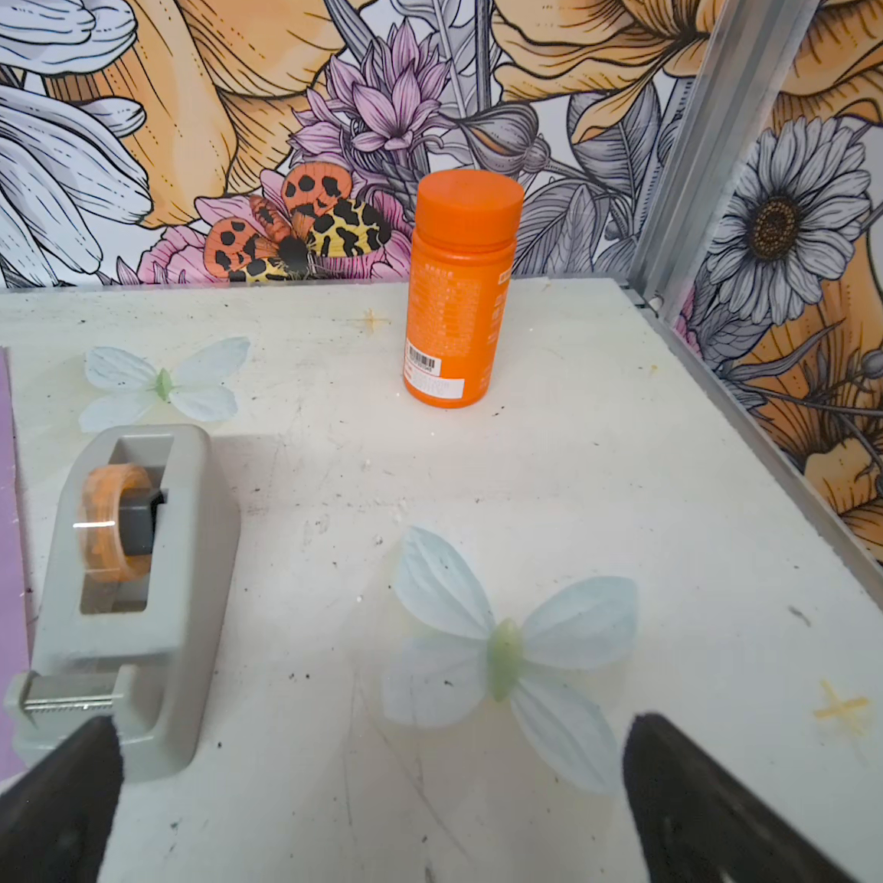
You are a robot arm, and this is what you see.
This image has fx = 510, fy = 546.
Input: Would pushing the grey tape dispenser to the right, as seen from the camera, move it toward the orange bottle at pixel <458, 289>?
Output: Yes
Input: To move the grey tape dispenser to the centre of the picture, should it be slid left or right?
Output: Right
Input: Rotating the picture 90 degrees counterclockwise, which would sit farther right, the orange bottle at pixel <458, 289> or the grey tape dispenser?
Output: The grey tape dispenser
